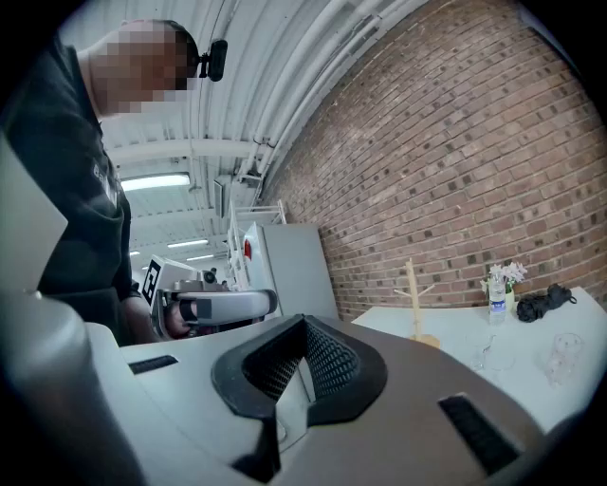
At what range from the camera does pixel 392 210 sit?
2.496 feet

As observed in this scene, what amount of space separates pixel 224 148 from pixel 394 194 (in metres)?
1.94

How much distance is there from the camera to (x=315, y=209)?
137.0 cm

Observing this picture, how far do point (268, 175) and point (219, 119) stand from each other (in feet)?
3.76

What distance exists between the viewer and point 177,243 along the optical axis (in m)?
3.25

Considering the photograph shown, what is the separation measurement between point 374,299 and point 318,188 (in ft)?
3.44

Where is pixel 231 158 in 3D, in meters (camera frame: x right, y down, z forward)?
(-1.113, -1.327, 1.936)

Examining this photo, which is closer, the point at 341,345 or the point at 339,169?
the point at 341,345

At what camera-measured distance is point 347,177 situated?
39.15 inches

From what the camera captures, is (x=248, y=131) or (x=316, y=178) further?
(x=248, y=131)

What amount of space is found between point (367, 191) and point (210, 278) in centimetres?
97.9

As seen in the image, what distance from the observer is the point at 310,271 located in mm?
1120

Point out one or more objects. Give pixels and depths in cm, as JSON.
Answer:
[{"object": "mug tree", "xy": [415, 305], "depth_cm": 39.7}]

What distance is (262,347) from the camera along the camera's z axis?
0.07 meters

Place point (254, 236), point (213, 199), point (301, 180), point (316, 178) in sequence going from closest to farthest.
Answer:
1. point (254, 236)
2. point (316, 178)
3. point (301, 180)
4. point (213, 199)

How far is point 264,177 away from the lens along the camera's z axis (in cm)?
245.0

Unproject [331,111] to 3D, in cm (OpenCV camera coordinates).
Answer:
(25.0, -115.0, 98.0)

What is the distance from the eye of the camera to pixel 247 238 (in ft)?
3.72
